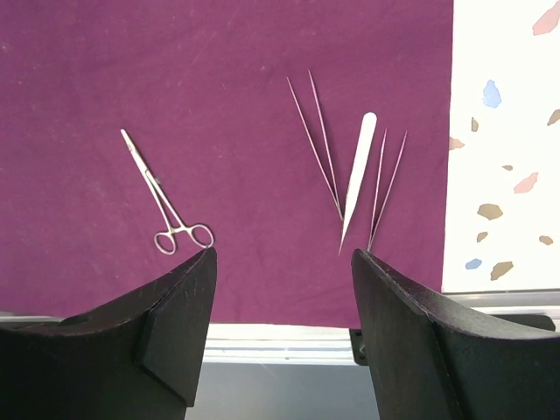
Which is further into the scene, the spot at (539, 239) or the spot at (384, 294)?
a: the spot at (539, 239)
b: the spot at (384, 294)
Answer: a: the spot at (539, 239)
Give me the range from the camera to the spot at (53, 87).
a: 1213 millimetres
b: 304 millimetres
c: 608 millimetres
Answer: b: 304 millimetres
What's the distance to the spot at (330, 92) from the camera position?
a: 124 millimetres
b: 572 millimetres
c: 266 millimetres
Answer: c: 266 millimetres
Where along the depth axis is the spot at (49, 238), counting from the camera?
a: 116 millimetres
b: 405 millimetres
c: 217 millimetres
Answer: b: 405 millimetres
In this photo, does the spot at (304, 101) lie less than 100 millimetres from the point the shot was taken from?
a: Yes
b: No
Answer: b: No
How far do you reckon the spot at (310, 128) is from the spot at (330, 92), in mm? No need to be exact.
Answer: 32 millimetres
